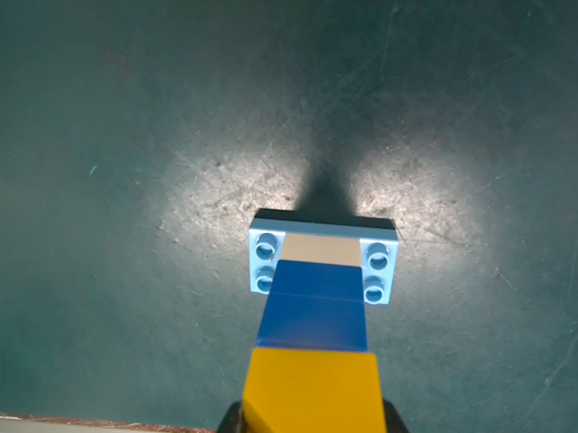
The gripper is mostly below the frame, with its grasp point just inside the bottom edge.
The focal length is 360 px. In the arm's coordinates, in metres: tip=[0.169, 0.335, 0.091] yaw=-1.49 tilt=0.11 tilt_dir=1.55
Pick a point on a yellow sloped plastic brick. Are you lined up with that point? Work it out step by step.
Yellow sloped plastic brick: at (313, 405)
Going straight down, the gripper lands at: (304, 426)
Gap right in the image: about 0.002 m
Gap up in the image: about 0.015 m
Image right, in the arm's axes = (cos(yaw), sin(yaw)) = (cos(-1.49), sin(-1.49)) = (0.081, -0.997)
Image up, in the arm's axes = (-sin(yaw), cos(yaw)) = (0.997, 0.081)
Move = gap right * image right + gap up * image up = 0.002 * (0.081, -0.997) + 0.015 * (0.997, 0.081) = (0.015, -0.001) m
Target = tip + move = (0.169, 0.335) + (0.015, -0.001) = (0.184, 0.334) m
Distance to move = sqrt(0.015^2 + (-0.001)^2) = 0.015 m
Lined up (within 0.02 m)? 0.015 < 0.02, so yes
